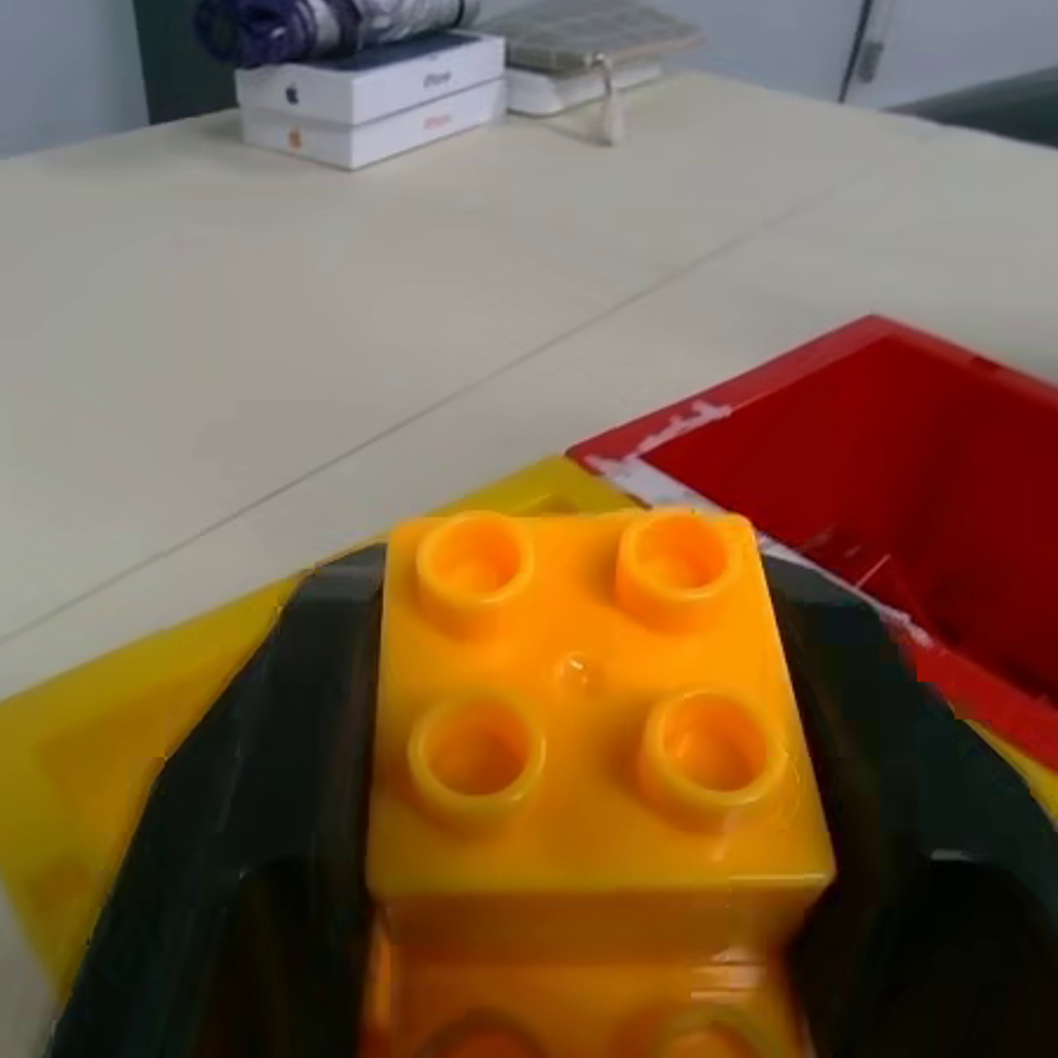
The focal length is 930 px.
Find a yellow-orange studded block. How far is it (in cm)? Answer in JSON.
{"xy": [593, 781], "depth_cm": 6.7}
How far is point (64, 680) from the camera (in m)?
0.14
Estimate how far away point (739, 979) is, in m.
0.07
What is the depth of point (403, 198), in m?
0.54
